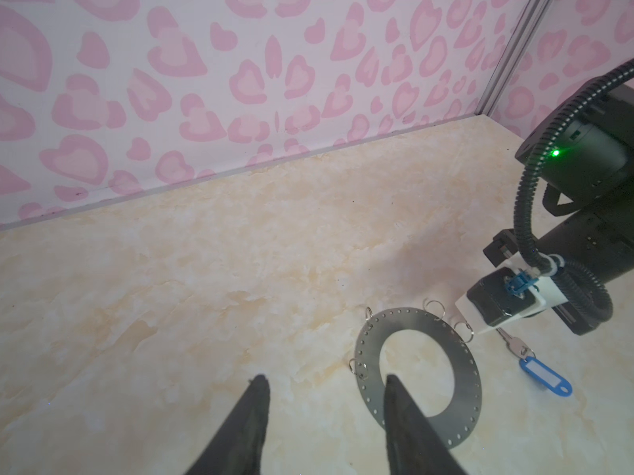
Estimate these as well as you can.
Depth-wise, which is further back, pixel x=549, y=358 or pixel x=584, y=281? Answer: I think pixel x=549, y=358.
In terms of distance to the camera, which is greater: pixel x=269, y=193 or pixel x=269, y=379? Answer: Pixel x=269, y=193.
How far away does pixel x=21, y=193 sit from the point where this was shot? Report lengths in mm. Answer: It's about 387 mm away.
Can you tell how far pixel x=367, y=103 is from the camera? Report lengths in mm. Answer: The camera is 560 mm from pixel x=367, y=103.
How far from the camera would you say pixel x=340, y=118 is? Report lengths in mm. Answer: It's 551 mm away.
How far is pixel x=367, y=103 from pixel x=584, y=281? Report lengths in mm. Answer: 472 mm or so.
